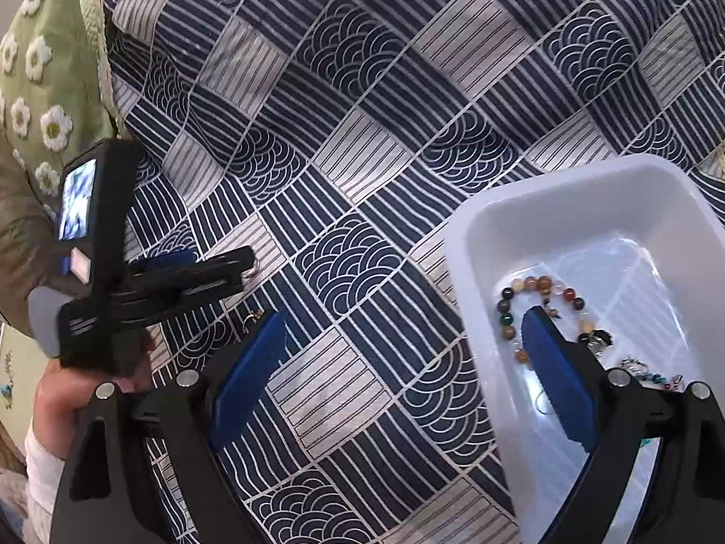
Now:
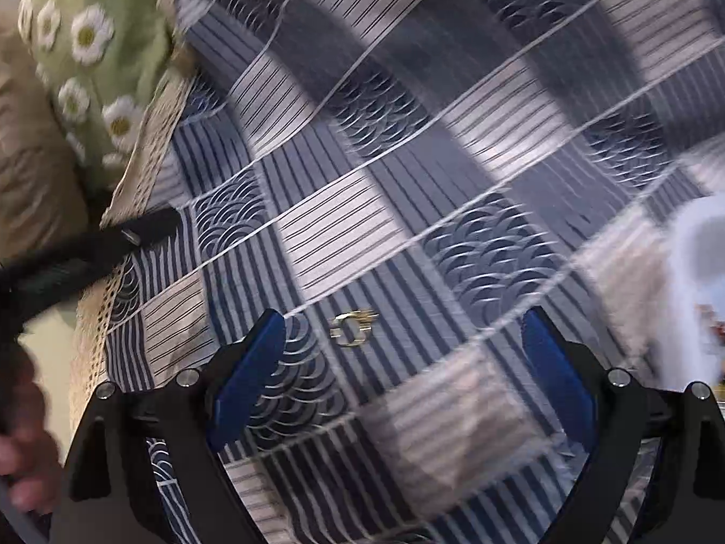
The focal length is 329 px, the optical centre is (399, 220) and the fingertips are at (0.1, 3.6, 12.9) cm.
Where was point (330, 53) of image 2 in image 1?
[226, 127]
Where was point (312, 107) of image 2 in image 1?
[222, 168]
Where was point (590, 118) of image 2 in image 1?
[428, 140]
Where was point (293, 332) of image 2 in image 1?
[218, 334]
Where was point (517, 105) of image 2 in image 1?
[365, 143]
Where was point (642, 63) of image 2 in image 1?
[463, 83]
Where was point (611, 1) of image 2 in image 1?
[423, 41]
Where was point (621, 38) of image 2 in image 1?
[438, 68]
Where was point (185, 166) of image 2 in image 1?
[137, 224]
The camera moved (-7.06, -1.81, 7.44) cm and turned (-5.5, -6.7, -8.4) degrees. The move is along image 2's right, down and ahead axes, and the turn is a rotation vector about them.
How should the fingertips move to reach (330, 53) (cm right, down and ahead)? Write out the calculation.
Same point in image 1: (226, 127)
Lens distortion: too large to triangulate
Estimated depth ~ 22.7 cm
Right of the camera ~ -5.4 cm
Down from the camera ~ -12.9 cm
From the fingertips = (right, down, depth) - fingertips = (-5.4, -12.9, 22.7) - (0.1, 3.6, 12.9) = (-5.5, -16.5, 9.8) cm
Would the fingertips close on that exact spot? no
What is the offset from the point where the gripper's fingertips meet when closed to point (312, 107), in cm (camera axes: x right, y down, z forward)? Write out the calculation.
Same point in image 1: (222, 168)
Lens distortion: too large to triangulate
Estimated depth ~ 26.4 cm
Right of the camera ~ -7.5 cm
Down from the camera ~ -9.7 cm
From the fingertips = (right, down, depth) - fingertips = (-7.5, -9.7, 26.4) - (0.1, 3.6, 12.9) = (-7.6, -13.3, 13.5) cm
Would the fingertips close on that exact spot? no
